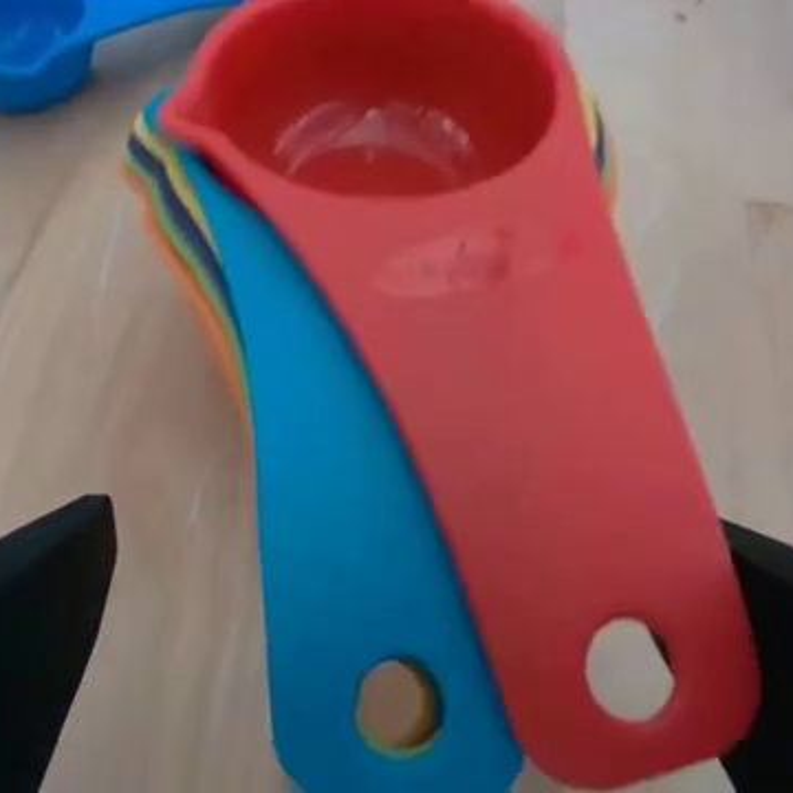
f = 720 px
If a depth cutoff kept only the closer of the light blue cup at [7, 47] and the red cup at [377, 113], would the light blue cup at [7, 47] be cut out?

Yes

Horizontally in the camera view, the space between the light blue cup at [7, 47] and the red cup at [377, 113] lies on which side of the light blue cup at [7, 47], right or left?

Right

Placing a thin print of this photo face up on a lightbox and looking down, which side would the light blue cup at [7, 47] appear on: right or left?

Left

